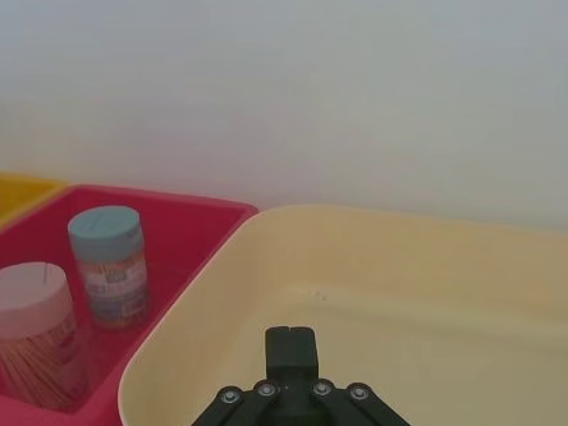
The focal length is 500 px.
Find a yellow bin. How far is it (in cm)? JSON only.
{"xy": [7, 193], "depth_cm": 46.3}
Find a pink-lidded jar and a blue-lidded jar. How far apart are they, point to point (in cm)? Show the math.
Pink-lidded jar: pixel (24, 306), depth ≈ 26.2 cm
Blue-lidded jar: pixel (106, 239), depth ≈ 33.2 cm
Offset in the image plane ≈ 4.0 cm
Depth offset = 33.2 - 26.2 = 7.0 cm
Total distance = √(offset in the image plane² + depth offset²) = √(4.0² + 7.0²) = 8.1 cm
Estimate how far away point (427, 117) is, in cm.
37.1
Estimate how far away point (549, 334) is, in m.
0.36
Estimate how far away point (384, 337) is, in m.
0.37
